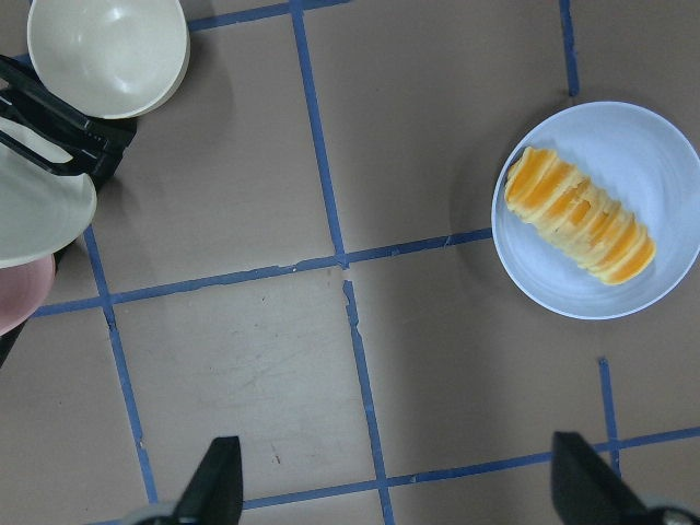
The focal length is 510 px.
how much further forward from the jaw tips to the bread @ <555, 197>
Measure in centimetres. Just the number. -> 29.7
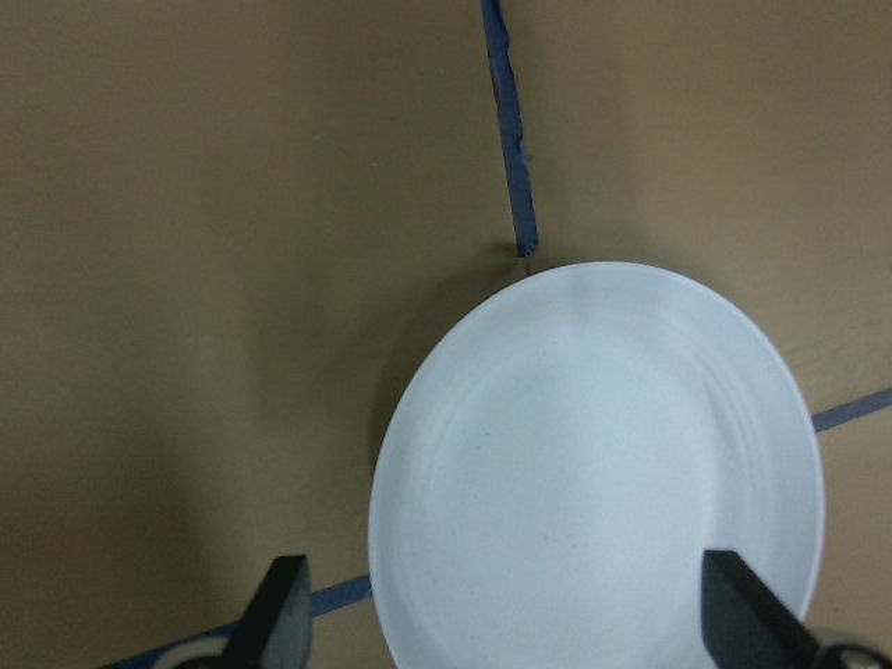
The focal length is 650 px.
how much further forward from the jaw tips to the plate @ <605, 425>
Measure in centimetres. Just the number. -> 12.3
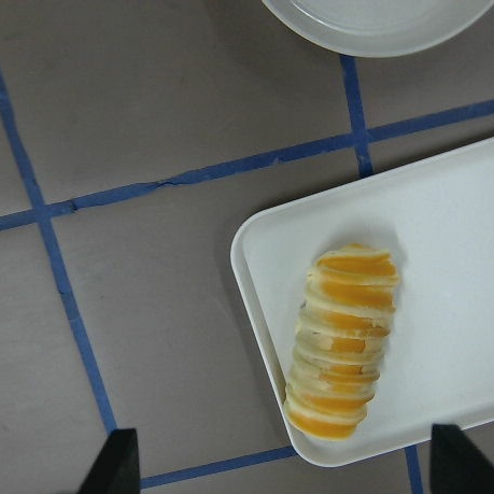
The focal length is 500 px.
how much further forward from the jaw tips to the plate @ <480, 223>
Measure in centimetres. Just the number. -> 22.3
